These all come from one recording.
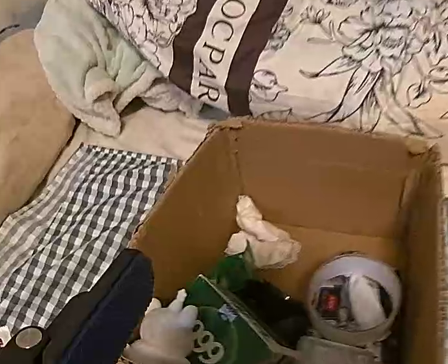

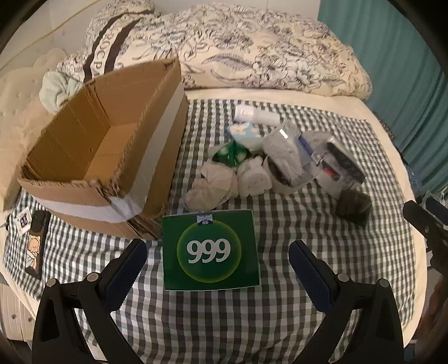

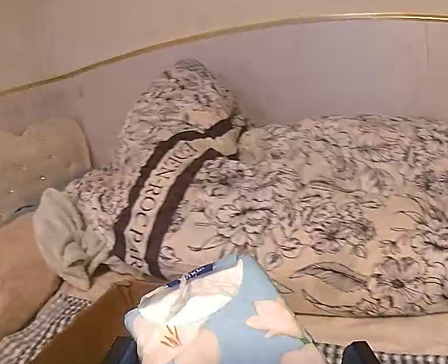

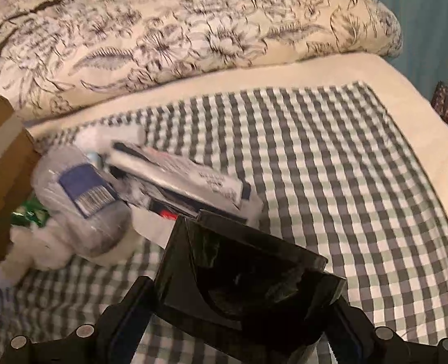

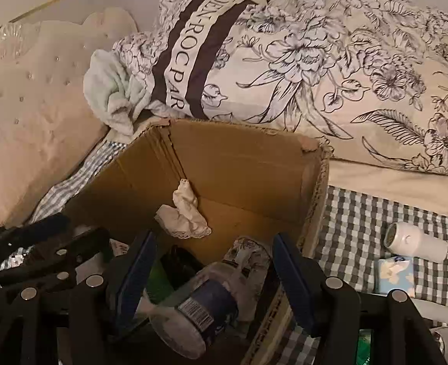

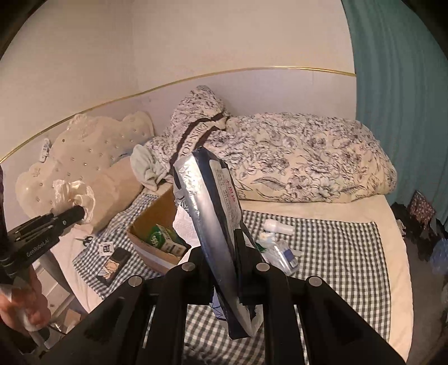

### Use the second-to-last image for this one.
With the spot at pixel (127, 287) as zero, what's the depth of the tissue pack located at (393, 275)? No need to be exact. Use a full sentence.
The front-to-back separation from the spot at pixel (127, 287) back to the tissue pack located at (393, 275) is 6 in.

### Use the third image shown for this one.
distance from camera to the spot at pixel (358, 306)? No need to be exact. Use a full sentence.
From the lens, the spot at pixel (358, 306) is about 22 in away.

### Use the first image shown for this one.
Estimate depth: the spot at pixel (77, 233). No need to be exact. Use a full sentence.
From where the picture was taken, the spot at pixel (77, 233) is about 20 in away.

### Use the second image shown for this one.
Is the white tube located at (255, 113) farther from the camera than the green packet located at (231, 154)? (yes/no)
yes

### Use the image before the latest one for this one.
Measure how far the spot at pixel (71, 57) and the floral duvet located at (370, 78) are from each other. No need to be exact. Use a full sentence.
Between the spot at pixel (71, 57) and the floral duvet located at (370, 78), the distance is 55 in.

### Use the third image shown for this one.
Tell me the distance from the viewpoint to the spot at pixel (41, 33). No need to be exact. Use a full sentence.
The camera is separated from the spot at pixel (41, 33) by 67 in.

